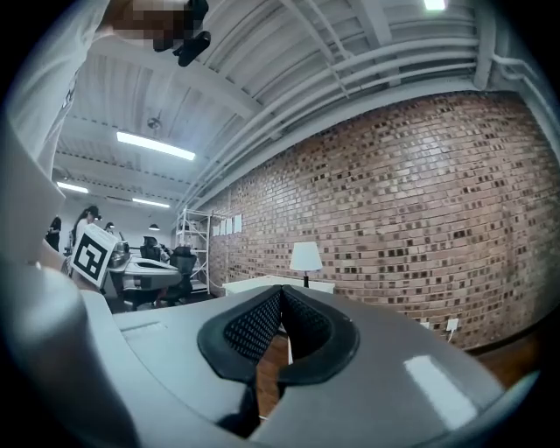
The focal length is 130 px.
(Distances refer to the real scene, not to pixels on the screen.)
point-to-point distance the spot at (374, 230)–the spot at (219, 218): 2.68 m
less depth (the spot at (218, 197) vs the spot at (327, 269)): The spot at (327, 269)
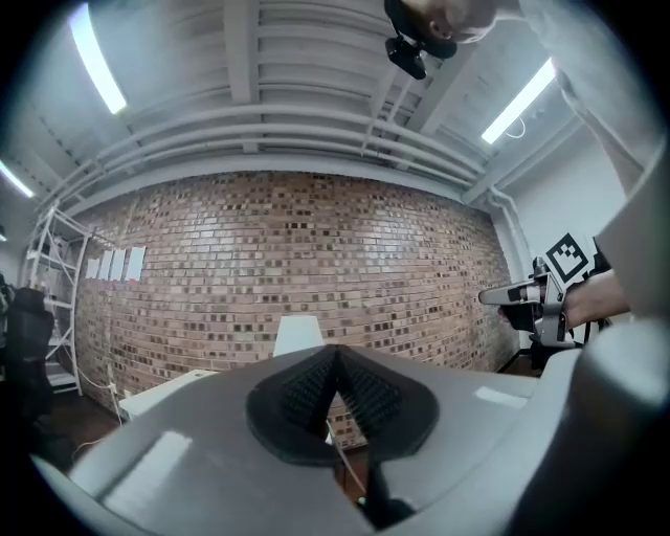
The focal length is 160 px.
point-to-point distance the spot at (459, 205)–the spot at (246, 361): 2.87 m
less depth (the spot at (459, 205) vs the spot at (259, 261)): The spot at (259, 261)
